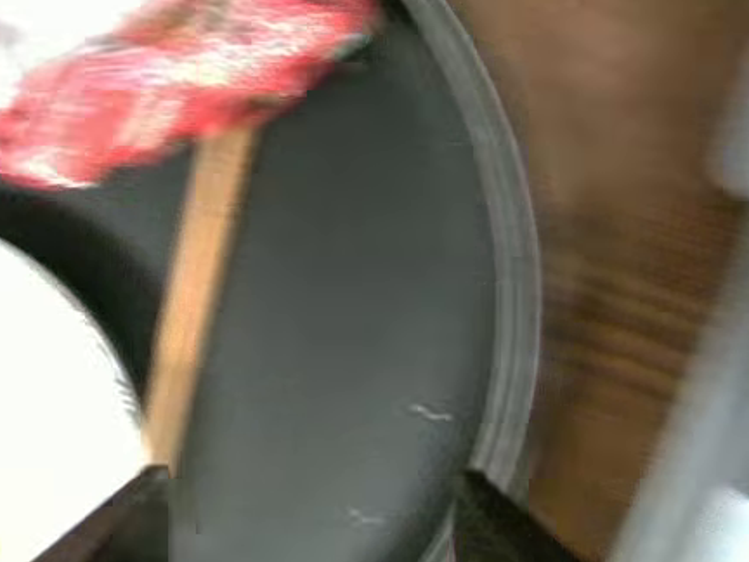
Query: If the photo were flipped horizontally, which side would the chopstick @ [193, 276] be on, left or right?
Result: Right.
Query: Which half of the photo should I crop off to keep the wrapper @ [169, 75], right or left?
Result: Right.
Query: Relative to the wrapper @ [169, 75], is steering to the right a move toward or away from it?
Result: Away from.
